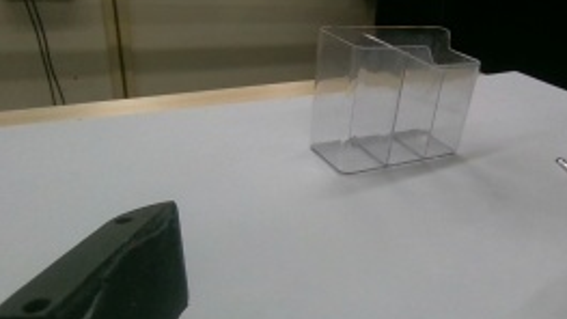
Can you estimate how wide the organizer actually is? 5.1 in
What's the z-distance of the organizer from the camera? 13.5 in
